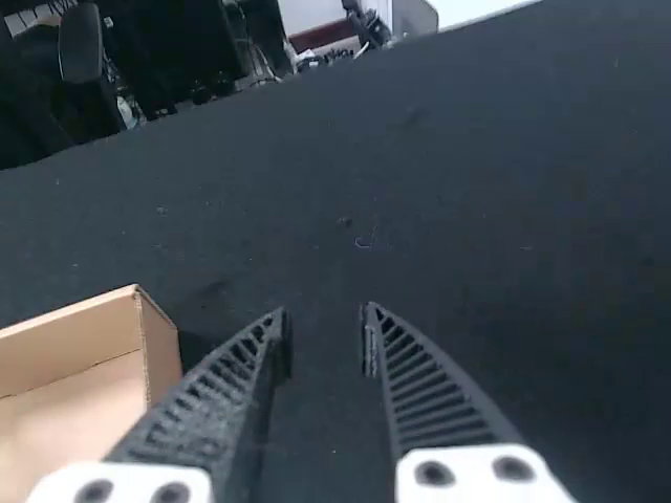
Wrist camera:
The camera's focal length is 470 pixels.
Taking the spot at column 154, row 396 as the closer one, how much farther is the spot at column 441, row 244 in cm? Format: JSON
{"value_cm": 6.9}
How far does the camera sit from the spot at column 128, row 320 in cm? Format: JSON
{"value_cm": 23.9}
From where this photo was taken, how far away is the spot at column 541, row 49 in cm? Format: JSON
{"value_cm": 35.1}
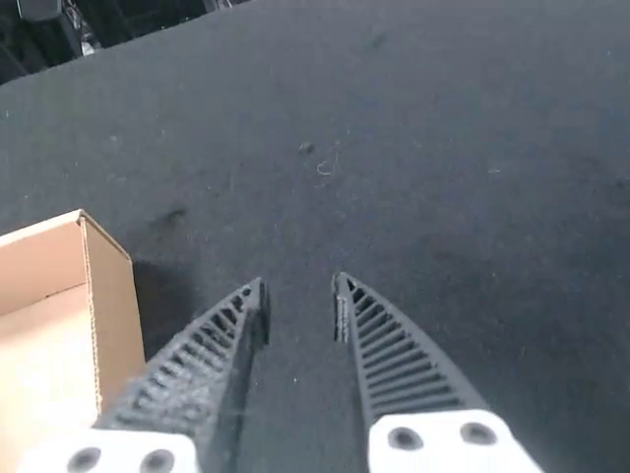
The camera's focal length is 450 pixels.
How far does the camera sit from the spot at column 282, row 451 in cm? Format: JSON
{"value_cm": 18.9}
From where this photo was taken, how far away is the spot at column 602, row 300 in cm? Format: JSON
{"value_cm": 19.9}
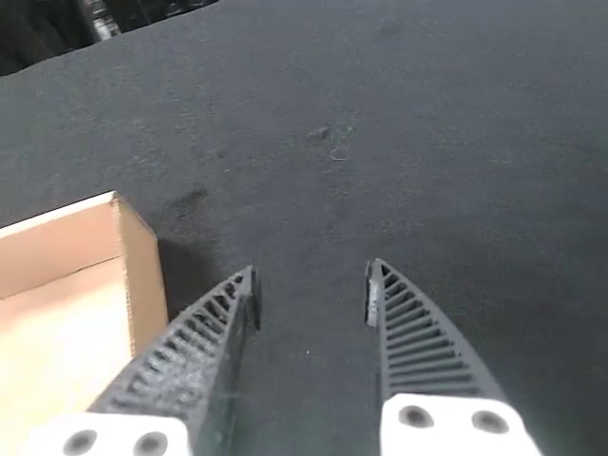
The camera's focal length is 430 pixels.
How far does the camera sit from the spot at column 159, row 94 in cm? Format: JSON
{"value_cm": 32.3}
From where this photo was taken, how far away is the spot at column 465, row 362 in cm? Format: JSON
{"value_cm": 9.1}
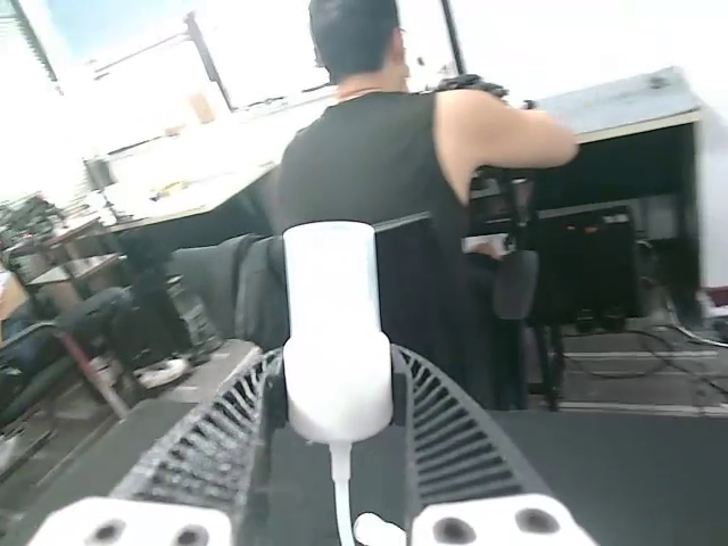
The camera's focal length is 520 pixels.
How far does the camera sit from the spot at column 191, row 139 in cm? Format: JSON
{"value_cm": 268.5}
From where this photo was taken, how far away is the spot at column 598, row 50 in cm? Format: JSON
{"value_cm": 155.5}
